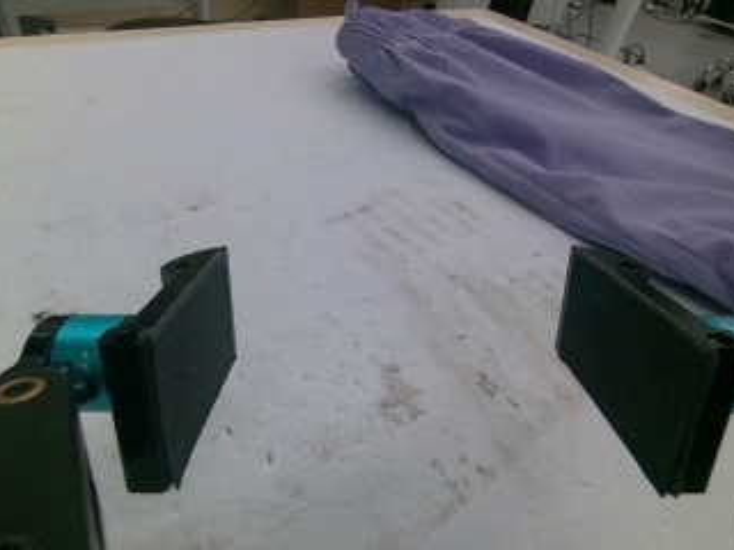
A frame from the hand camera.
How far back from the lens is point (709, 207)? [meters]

Roughly 0.249 meters.

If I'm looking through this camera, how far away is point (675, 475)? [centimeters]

That's 7.4 centimeters.

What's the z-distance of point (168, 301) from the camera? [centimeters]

The camera is 7.7 centimeters from point (168, 301).

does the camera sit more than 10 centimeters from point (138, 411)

No

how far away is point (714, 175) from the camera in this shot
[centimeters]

About 27.9 centimeters.

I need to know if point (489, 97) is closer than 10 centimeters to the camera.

No

